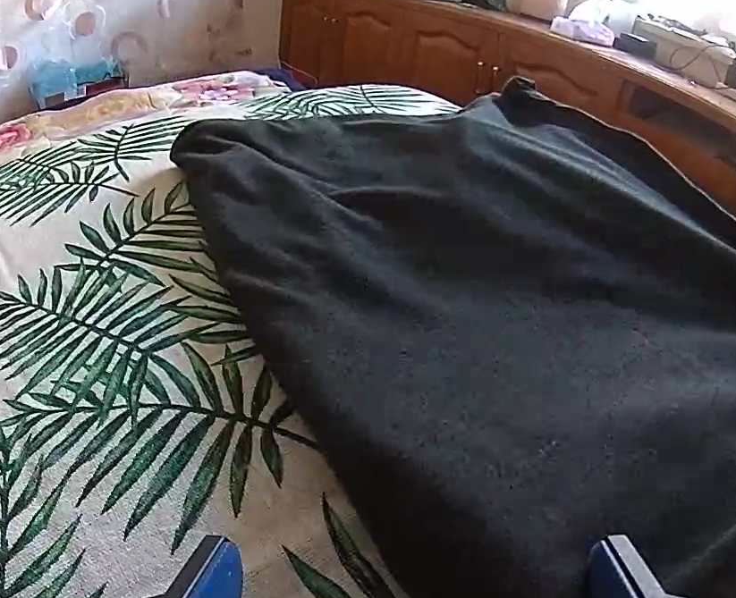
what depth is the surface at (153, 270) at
22.3 centimeters

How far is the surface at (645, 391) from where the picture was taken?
15.6 centimeters

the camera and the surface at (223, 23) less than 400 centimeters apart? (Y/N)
Y

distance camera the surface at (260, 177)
25.4 centimeters

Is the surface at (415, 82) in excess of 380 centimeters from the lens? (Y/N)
N

